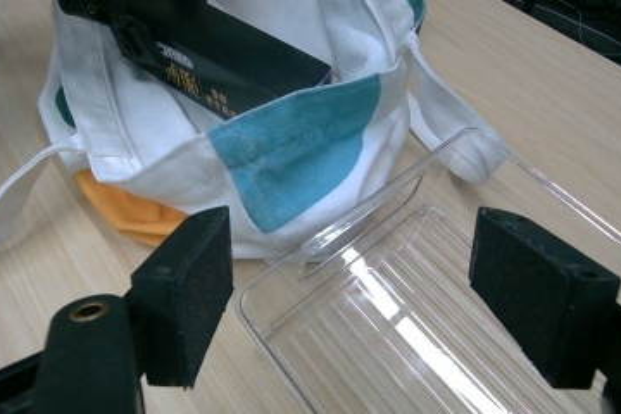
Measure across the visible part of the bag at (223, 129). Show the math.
Real size ~ 29.2 cm
Edge pixels: (47, 131), (489, 126)
Apparent size = sqrt((489 - 47)**2 + (131 - 126)**2) = 442 px
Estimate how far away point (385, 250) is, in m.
0.244
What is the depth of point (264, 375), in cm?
20.0
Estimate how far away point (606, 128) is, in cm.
32.3
